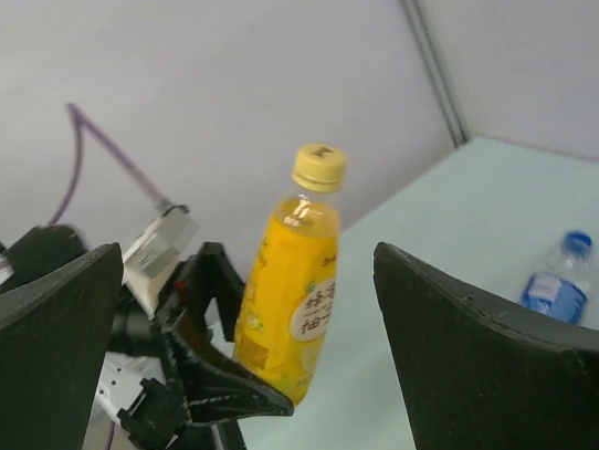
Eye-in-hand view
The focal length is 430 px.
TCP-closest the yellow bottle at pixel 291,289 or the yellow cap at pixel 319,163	the yellow cap
